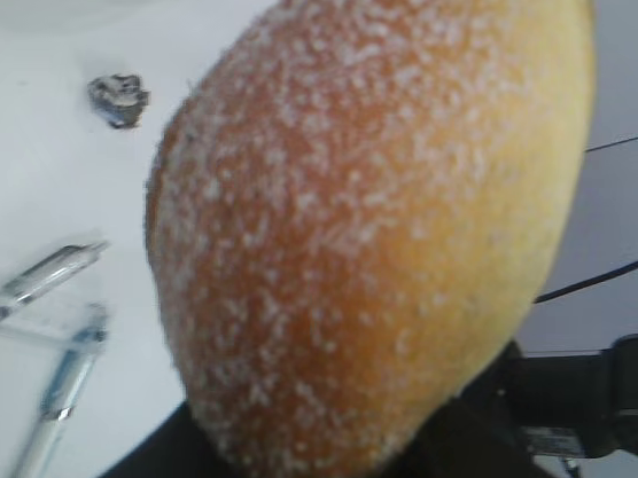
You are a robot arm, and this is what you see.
[request] If I'm looking through this camera, how far away is the surface at x=277, y=135, in centimeters? Leave out the unit.
[reply] 7.0
[request] camera distance: the surface at x=9, y=459 less than the surface at x=214, y=441?
[reply] No.
[request] Which is the closer of the two, the surface at x=76, y=379 or the surface at x=343, y=67?
[reply] surface at x=343, y=67
[request] what's the real distance the surface at x=292, y=53 to the surface at x=76, y=379
(in centimeters) Leave out the unit.
[reply] 27.7
[request] Please tell me the depth of the surface at x=292, y=53 as seen from the camera. (in centimeters) Leave out the unit.
[reply] 7.2
[request] Tell me if the surface at x=463, y=145 is beyond 10 centimeters from the camera.
[reply] No.
